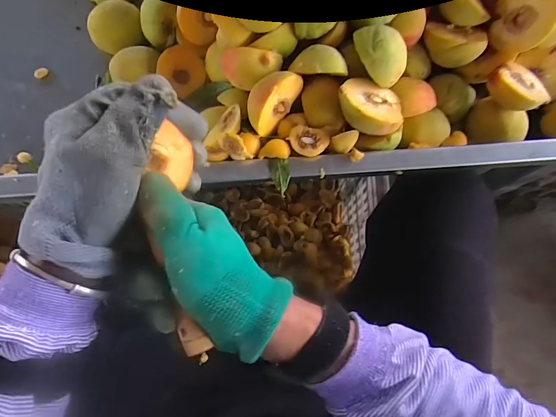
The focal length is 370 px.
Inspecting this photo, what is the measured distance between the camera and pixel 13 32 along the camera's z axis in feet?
1.452

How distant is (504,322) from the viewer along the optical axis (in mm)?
894

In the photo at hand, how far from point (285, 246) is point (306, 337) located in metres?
0.483

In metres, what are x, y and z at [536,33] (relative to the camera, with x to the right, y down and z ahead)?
(0.254, -0.172, 0.361)

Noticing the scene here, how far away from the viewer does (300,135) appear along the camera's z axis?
1.175 feet

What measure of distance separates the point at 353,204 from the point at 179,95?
39.4cm

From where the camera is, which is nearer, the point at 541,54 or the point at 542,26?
the point at 542,26

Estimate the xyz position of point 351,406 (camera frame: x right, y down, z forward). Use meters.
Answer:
(0.046, 0.125, 0.231)

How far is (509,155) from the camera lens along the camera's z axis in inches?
13.77

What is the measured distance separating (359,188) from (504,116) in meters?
0.277

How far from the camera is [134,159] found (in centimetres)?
21.0

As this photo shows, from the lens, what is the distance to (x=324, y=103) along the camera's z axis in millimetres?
362

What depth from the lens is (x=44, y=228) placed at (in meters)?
0.204

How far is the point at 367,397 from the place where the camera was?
0.227 meters

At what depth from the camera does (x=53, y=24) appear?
45.3 cm

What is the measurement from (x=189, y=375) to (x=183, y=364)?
0.042ft

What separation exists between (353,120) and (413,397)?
233 millimetres

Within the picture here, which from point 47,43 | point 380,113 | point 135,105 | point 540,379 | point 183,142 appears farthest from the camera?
point 540,379

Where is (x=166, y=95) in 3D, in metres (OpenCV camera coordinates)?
(-0.068, -0.069, 0.224)

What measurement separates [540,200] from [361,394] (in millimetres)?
814

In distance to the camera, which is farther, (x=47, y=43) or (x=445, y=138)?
(x=47, y=43)

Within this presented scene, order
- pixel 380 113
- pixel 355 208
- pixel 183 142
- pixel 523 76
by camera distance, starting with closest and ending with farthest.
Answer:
1. pixel 183 142
2. pixel 380 113
3. pixel 523 76
4. pixel 355 208

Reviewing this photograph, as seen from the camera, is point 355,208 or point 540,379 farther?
point 540,379
